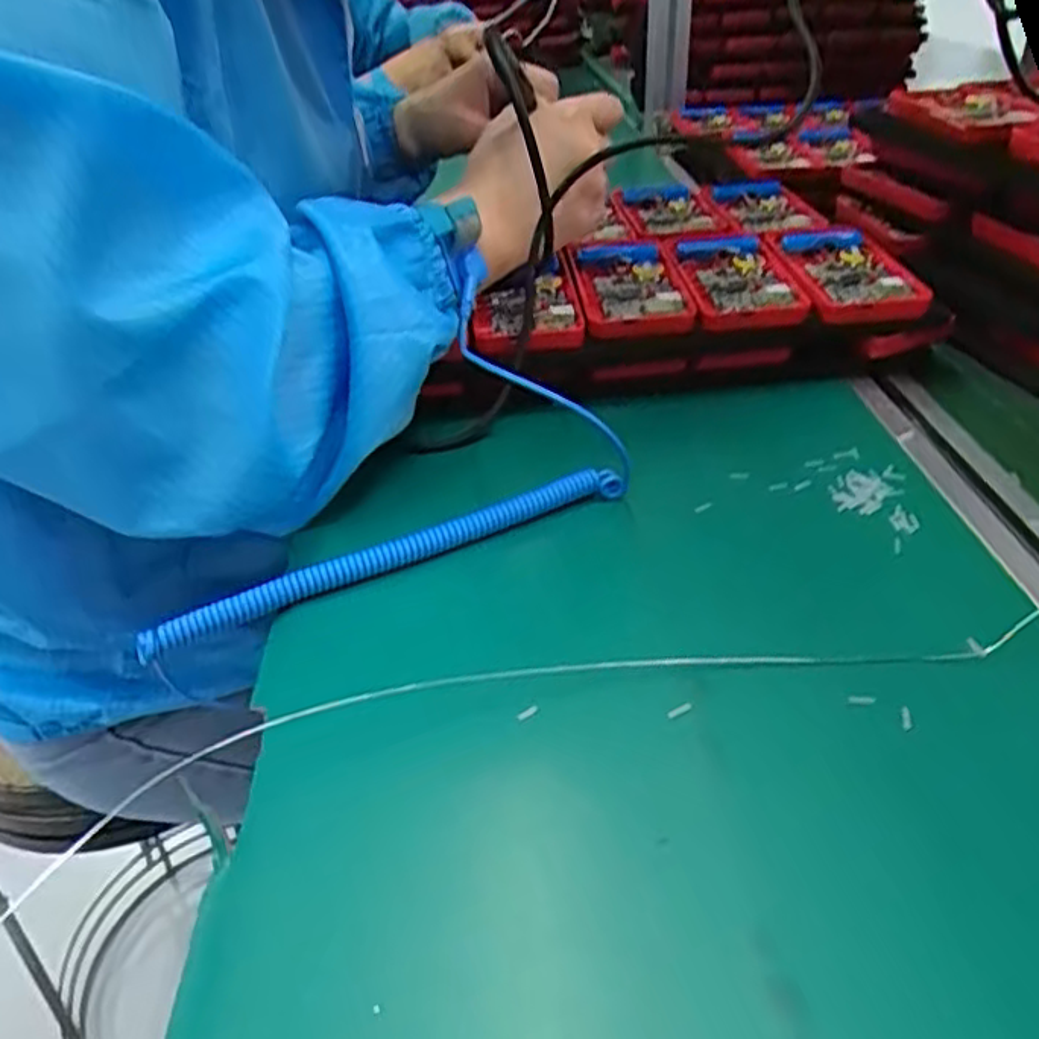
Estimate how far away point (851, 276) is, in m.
0.521
